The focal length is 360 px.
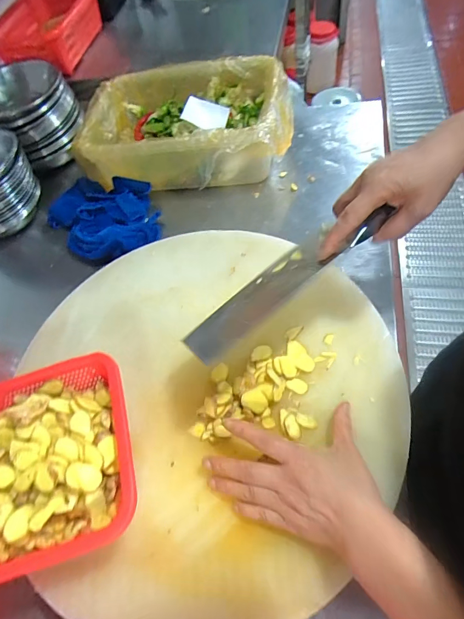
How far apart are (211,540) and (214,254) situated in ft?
1.13

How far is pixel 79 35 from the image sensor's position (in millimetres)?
888

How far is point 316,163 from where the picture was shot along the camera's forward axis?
2.168 ft

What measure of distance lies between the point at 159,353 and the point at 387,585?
12.36 inches

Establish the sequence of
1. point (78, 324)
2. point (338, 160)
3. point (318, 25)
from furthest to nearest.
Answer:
point (318, 25) → point (338, 160) → point (78, 324)

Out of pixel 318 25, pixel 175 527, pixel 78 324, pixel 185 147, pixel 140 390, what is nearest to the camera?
pixel 175 527

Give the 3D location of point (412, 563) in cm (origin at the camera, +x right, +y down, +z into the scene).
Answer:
(13.1, 18.4, 26.4)

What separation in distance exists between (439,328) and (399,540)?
315mm

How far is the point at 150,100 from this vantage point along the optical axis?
736 millimetres

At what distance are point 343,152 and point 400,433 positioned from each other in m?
0.52

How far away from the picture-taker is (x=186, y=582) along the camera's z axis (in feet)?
1.09

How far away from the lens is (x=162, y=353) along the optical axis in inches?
17.87

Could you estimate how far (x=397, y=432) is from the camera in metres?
0.36

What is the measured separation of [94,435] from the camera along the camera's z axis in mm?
353

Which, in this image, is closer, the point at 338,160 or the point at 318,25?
the point at 338,160

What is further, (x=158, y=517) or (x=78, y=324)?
(x=78, y=324)

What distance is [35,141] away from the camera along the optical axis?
0.69 m

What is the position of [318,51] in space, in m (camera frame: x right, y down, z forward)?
(0.489, -1.451, 2.050)

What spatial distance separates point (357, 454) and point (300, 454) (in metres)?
0.05

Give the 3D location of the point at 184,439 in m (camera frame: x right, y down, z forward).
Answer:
(-0.051, 0.141, 0.395)

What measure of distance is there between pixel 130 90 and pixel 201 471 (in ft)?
2.31

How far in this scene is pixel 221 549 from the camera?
340 millimetres

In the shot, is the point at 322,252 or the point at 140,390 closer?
the point at 322,252
